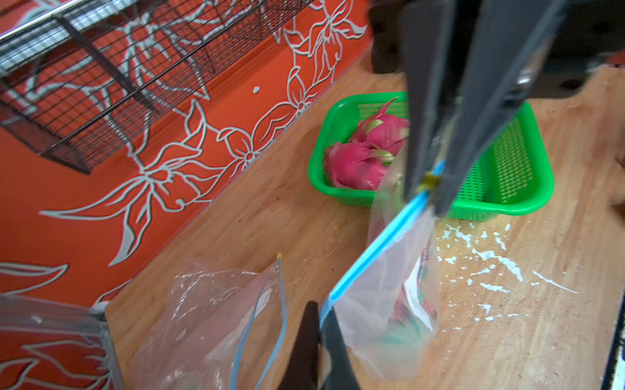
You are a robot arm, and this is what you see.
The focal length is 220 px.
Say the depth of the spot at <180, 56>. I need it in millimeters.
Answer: 422 mm.
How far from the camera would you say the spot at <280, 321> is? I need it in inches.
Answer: 15.1 in.
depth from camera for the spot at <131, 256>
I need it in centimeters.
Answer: 49.9 cm.
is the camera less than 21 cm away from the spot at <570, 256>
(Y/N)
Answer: N.
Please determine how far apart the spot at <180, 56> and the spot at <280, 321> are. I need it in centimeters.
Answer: 50.2 cm.
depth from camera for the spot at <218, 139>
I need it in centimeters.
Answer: 54.5 cm.
